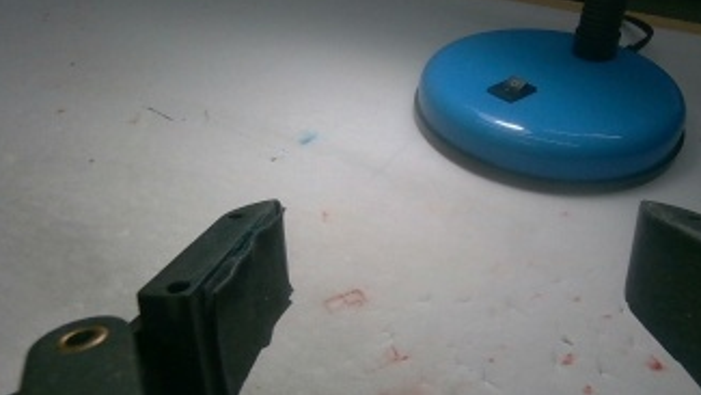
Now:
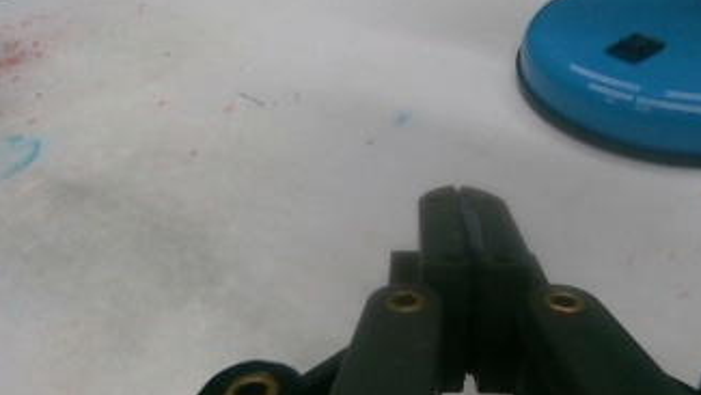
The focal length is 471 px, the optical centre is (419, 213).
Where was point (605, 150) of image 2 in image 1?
[484, 175]
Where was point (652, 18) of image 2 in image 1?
[529, 66]
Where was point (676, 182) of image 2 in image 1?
[540, 204]
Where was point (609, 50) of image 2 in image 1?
[490, 90]
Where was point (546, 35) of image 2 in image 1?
[440, 74]
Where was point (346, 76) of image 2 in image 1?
[256, 98]
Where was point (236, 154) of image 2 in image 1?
[137, 163]
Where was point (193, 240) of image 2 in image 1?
[82, 243]
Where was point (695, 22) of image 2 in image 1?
[563, 73]
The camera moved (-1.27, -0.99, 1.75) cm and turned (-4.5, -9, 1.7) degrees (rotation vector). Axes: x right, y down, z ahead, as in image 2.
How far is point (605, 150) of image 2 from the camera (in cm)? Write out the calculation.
In image 1: (484, 175)
Lens distortion: small
Without the rotation = (484, 175) rotated by (4.5, 9, -1.7) degrees = (561, 132)
Shift in x = 561 − 605 = -44 px
Pixels from centre = 561 − 419 = 142 px
Depth = (focal length × move right − pixels from centre × move ahead) / shift = (471 × (-1.27) − 142 × 1.75) / (-44) = (-598.17 − 248.5) / (-44) = -846.67 / (-44) = 19.2 cm
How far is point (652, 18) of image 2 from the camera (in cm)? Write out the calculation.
In image 1: (529, 66)
Lens distortion: small
Without the rotation = (529, 66) rotated by (4.5, 9, -1.7) degrees = (610, 11)
Shift in x = 610 − 652 = -42 px
Pixels from centre = 610 − 419 = 191 px
Depth = (focal length × move right − pixels from centre × move ahead) / shift = (471 × (-1.27) − 191 × 1.75) / (-42) = (-598.17 − 334.25) / (-42) = -932.42 / (-42) = 22.2 cm
